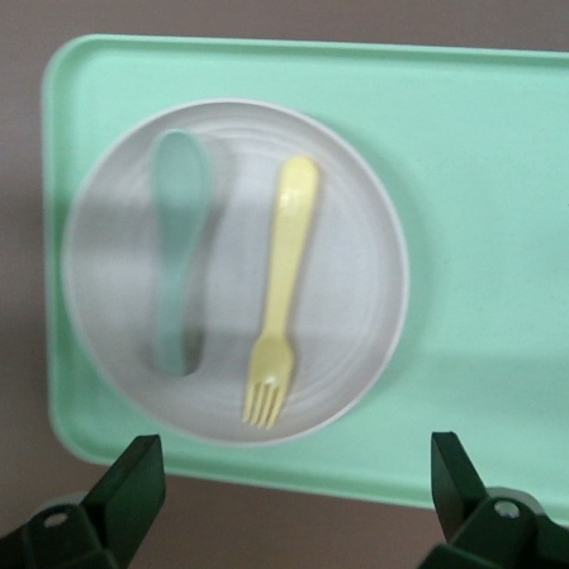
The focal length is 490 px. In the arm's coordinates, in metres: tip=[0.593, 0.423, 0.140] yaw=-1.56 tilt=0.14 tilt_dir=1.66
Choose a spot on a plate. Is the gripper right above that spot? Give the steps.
Plate: at (350, 299)
Going straight down, the gripper lands at: (341, 338)
Offset right in the picture ≈ 0.005 m
Offset up in the picture ≈ 0.023 m
Picture right, in the arm's axes = (cos(yaw), sin(yaw)) = (cos(-1.56), sin(-1.56)) = (0.011, -1.000)
Picture up, in the arm's axes = (-sin(yaw), cos(yaw)) = (1.000, 0.011)
Move = offset right × picture right + offset up × picture up = 0.005 × (0.011, -1.000) + 0.023 × (1.000, 0.011) = (0.023, -0.005) m
New position = tip + move = (0.593, 0.423) + (0.023, -0.005) = (0.616, 0.418) m
Length of the move = √(0.023² + (-0.005)²) = 0.024 m
Lined up (within 0.02 m)? 0.024 ≥ 0.02, so no
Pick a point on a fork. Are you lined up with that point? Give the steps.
Fork: at (297, 185)
Going straight down, the gripper lands at: (341, 338)
Offset right in the picture ≈ -0.024 m
Offset up in the picture ≈ 0.090 m
Picture right, in the arm's axes = (cos(yaw), sin(yaw)) = (cos(-1.56), sin(-1.56)) = (0.011, -1.000)
Picture up, in the arm's axes = (-sin(yaw), cos(yaw)) = (1.000, 0.011)
Move = offset right × picture right + offset up × picture up = -0.024 × (0.011, -1.000) + 0.090 × (1.000, 0.011) = (0.090, 0.025) m
New position = tip + move = (0.593, 0.423) + (0.090, 0.025) = (0.683, 0.448) m
Length of the move = √(0.090² + 0.025²) = 0.093 m
Lined up (within 0.02 m)? 0.093 ≥ 0.02, so no
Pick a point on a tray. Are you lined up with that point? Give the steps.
Tray: at (553, 181)
Going straight down, the gripper lands at: (341, 338)
Offset right in the picture ≈ 0.118 m
Offset up in the picture ≈ 0.090 m
Picture right, in the arm's axes = (cos(yaw), sin(yaw)) = (cos(-1.56), sin(-1.56)) = (0.011, -1.000)
Picture up, in the arm's axes = (-sin(yaw), cos(yaw)) = (1.000, 0.011)
Move = offset right × picture right + offset up × picture up = 0.118 × (0.011, -1.000) + 0.090 × (1.000, 0.011) = (0.091, -0.117) m
New position = tip + move = (0.593, 0.423) + (0.091, -0.117) = (0.684, 0.306) m
Length of the move = √(0.091² + (-0.117)²) = 0.148 m
Lined up (within 0.02 m)? 0.148 ≥ 0.02, so no
